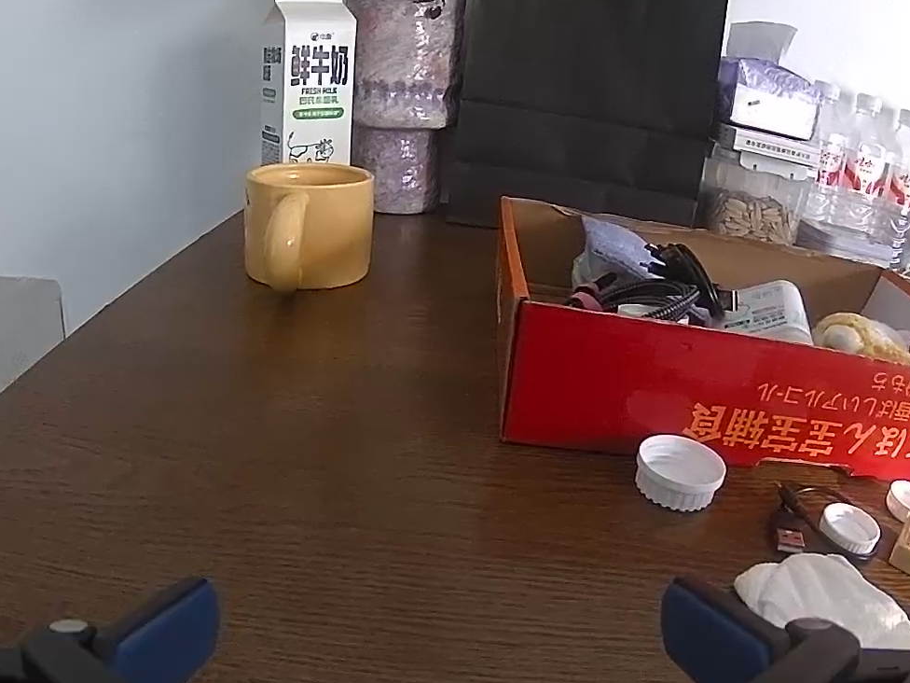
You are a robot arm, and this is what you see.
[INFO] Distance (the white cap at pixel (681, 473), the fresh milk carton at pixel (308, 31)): 51.6cm
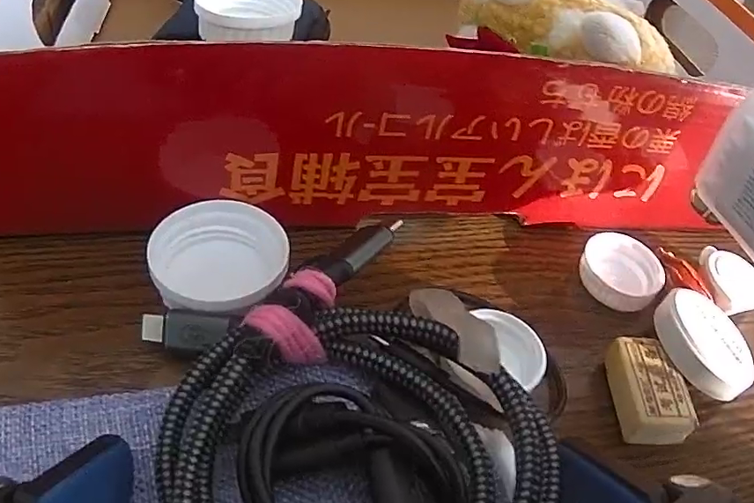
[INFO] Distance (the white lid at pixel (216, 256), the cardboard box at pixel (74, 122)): 5.7cm
